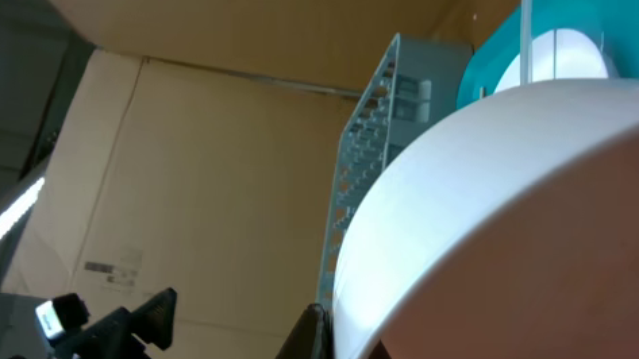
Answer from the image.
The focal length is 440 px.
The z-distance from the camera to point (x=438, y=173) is 8.2 cm.
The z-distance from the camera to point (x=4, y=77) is 271.4 cm.
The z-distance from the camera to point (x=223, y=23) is 87.5 cm.
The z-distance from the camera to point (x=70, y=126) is 110.8 cm.
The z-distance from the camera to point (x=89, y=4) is 88.0 cm.
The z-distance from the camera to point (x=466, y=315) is 13.2 cm.
